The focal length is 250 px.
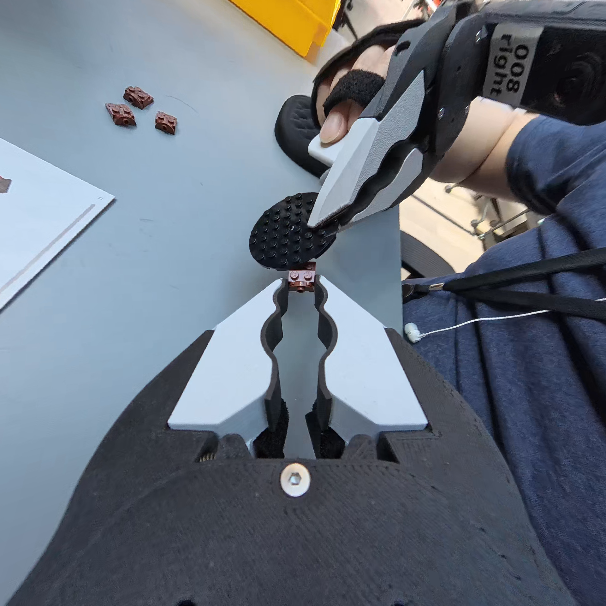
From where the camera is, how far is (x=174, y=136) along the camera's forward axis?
9.20 inches

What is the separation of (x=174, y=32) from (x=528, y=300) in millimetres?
458

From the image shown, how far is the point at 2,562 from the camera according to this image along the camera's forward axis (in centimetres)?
10.7

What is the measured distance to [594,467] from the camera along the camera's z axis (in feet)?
0.527

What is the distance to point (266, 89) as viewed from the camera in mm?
330

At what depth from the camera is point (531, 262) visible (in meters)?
0.231

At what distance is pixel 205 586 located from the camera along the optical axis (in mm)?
38

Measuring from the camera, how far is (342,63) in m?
0.181

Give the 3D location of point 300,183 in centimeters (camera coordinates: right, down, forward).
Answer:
(-0.3, -13.7, 29.2)

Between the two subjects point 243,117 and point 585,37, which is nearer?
point 585,37

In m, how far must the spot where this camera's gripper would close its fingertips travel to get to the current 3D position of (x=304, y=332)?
0.079

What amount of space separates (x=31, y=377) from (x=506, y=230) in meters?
2.948

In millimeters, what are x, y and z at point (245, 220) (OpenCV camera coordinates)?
(-54, -77, 236)

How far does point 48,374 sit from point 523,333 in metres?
0.334

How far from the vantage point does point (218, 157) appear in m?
0.250

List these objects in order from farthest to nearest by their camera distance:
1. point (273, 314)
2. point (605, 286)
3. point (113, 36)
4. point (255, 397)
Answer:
point (113, 36), point (605, 286), point (273, 314), point (255, 397)

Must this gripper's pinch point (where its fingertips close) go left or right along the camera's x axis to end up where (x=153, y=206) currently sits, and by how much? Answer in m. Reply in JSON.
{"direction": "left", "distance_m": 0.117}

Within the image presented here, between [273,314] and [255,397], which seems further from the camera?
[273,314]

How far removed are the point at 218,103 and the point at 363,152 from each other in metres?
0.228

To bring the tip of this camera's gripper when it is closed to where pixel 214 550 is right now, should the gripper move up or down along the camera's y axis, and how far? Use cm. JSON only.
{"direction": "down", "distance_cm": 5.5}

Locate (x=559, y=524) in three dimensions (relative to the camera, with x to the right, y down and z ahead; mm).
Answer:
(166, 144, 165)

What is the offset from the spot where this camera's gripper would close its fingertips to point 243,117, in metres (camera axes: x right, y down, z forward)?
(-0.067, -0.196, 0.136)

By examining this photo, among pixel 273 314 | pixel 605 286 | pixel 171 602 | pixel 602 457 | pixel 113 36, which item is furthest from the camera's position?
pixel 113 36

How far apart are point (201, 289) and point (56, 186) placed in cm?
11.5

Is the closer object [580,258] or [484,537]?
[484,537]

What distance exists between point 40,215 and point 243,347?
17.8 centimetres

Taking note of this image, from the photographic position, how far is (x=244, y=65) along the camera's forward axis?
326mm
